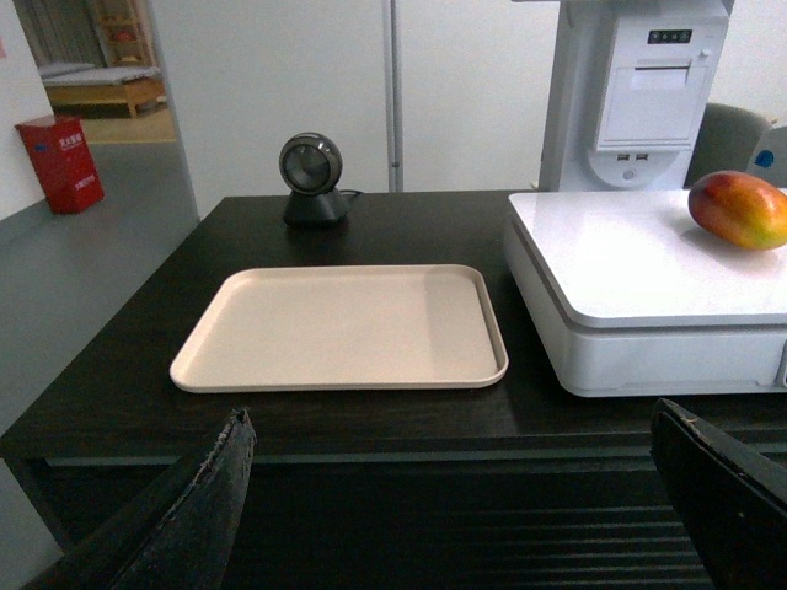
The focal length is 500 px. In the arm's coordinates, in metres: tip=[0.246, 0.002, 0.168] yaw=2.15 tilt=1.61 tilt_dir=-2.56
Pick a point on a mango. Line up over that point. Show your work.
Mango: at (738, 209)
Going straight down, the gripper lands: below the picture
Error right in the picture: about 0.279 m
Error up in the picture: about 0.337 m
Picture right, in the arm's axes = (cos(yaw), sin(yaw)) = (cos(2.15), sin(2.15)) = (-0.547, 0.837)
Picture up, in the arm's axes = (-sin(yaw), cos(yaw)) = (-0.837, -0.547)
Move = error right * picture right + error up * picture up = 0.279 * (-0.547, 0.837) + 0.337 * (-0.837, -0.547) = (-0.435, 0.049) m
New position = tip + move = (0.246, 0.002) + (-0.435, 0.049) = (-0.189, 0.051) m
Length of the move = sqrt((-0.435)^2 + 0.049^2) = 0.438 m
Lined up before the move (within 0.02 m)? 0.438 >= 0.02, so no
